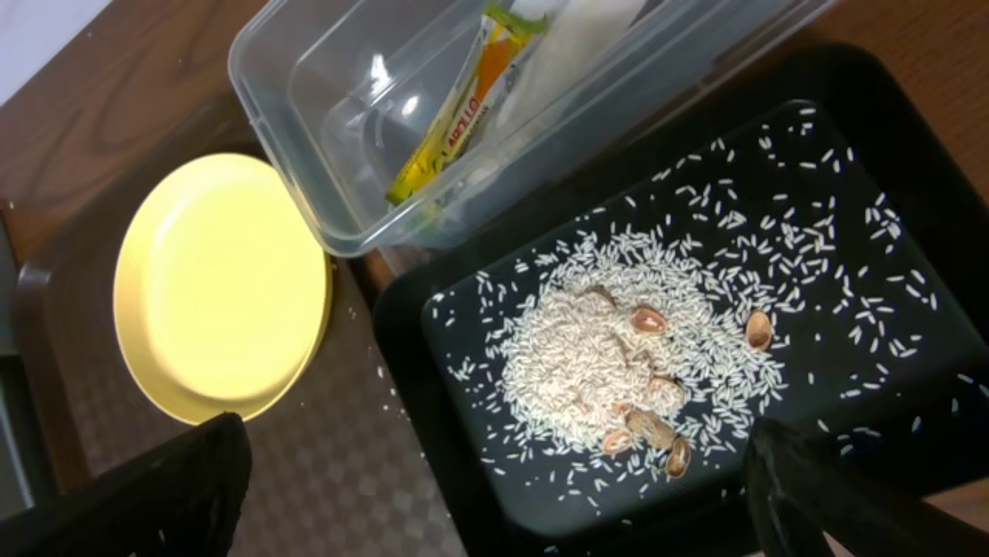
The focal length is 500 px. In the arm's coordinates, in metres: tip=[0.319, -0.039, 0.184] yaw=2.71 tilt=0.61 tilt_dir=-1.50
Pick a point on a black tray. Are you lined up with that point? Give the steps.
Black tray: pixel (829, 76)
Spot straight below the gripper: (601, 372)
Error right in the picture ≈ 0.112 m
Error up in the picture ≈ 0.146 m
Picture right, in the arm's axes = (cos(yaw), sin(yaw)) = (cos(2.71), sin(2.71)) = (-0.908, 0.418)
Picture up, in the arm's axes = (-sin(yaw), cos(yaw)) = (-0.418, -0.908)
Move = error right × picture right + error up × picture up = 0.112 × (-0.908, 0.418) + 0.146 × (-0.418, -0.908) = (-0.163, -0.086) m
Target = tip + move = (0.319, -0.039) + (-0.163, -0.086) = (0.156, -0.125) m
Length of the move = √((-0.163)² + (-0.086)²) = 0.184 m
Lined up (within 0.02 m)? 0.184 ≥ 0.02, so no
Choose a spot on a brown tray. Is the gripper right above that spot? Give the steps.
Brown tray: pixel (345, 500)
Spot straight below the gripper: (601, 372)
Error right in the picture ≈ -0.160 m
Error up in the picture ≈ -0.087 m
Picture right, in the arm's axes = (cos(yaw), sin(yaw)) = (cos(2.71), sin(2.71)) = (-0.908, 0.418)
Picture up, in the arm's axes = (-sin(yaw), cos(yaw)) = (-0.418, -0.908)
Move = error right × picture right + error up × picture up = -0.160 × (-0.908, 0.418) + (-0.087) × (-0.418, -0.908) = (0.182, 0.012) m
Target = tip + move = (0.319, -0.039) + (0.182, 0.012) = (0.501, -0.027) m
Length of the move = √(0.182² + 0.012²) = 0.182 m
Lined up (within 0.02 m)? 0.182 ≥ 0.02, so no
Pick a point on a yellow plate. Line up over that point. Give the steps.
Yellow plate: pixel (221, 283)
Spot straight below the gripper: (601, 372)
Error right in the picture ≈ -0.265 m
Error up in the picture ≈ 0.052 m
Picture right, in the arm's axes = (cos(yaw), sin(yaw)) = (cos(2.71), sin(2.71)) = (-0.908, 0.418)
Picture up, in the arm's axes = (-sin(yaw), cos(yaw)) = (-0.418, -0.908)
Move = error right × picture right + error up × picture up = -0.265 × (-0.908, 0.418) + 0.052 × (-0.418, -0.908) = (0.219, -0.158) m
Target = tip + move = (0.319, -0.039) + (0.219, -0.158) = (0.538, -0.197) m
Length of the move = √(0.219² + (-0.158)²) = 0.270 m
Lined up already (within 0.02 m)? 0.270 ≥ 0.02, so no
